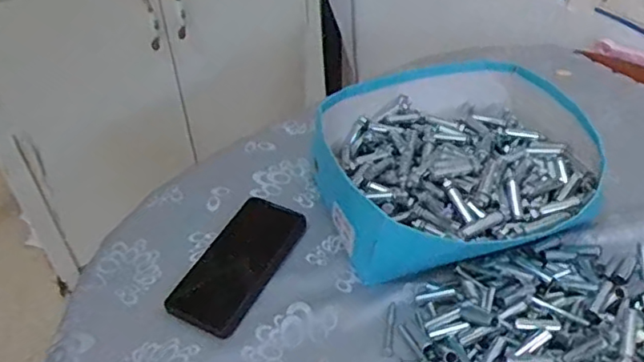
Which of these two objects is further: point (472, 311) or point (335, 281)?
point (335, 281)

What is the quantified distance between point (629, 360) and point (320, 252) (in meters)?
0.303

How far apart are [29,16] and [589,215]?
1003 mm

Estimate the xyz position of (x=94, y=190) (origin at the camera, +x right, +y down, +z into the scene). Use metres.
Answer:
(-0.558, 0.023, 1.442)

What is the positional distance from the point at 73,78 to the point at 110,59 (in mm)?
86

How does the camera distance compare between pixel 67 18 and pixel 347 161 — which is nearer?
pixel 347 161

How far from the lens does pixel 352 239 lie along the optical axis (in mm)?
592

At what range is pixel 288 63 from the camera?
145.8 cm

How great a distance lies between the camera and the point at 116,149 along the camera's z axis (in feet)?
4.636

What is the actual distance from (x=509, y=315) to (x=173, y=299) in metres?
0.321

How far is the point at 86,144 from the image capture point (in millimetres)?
1371

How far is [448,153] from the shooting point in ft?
2.046

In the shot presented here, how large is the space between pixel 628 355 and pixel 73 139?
47.85 inches

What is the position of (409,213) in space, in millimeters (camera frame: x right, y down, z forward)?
(88, 33, 590)

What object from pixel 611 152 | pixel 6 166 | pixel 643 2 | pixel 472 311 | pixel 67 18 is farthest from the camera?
pixel 6 166

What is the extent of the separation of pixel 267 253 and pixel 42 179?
880 millimetres

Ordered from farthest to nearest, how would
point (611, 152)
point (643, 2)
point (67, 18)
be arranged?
point (67, 18) > point (643, 2) > point (611, 152)

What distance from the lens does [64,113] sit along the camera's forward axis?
1.297 m

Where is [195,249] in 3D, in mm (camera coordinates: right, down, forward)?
(-136, 74, 634)

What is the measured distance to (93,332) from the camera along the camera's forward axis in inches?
22.46

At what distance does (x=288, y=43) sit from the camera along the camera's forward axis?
56.20 inches

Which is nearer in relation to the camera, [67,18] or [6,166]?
[67,18]

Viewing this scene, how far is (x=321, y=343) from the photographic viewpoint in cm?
55.3
